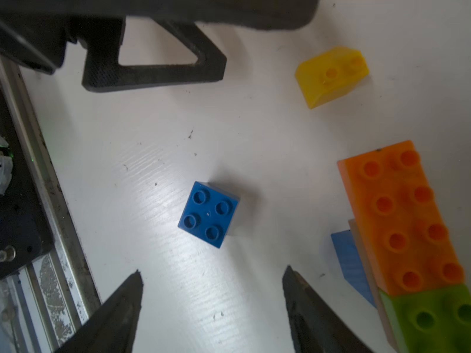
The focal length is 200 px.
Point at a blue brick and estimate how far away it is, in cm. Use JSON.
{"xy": [209, 214], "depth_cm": 12.6}
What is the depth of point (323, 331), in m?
0.066
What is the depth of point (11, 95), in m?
0.208
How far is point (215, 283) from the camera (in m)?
0.162
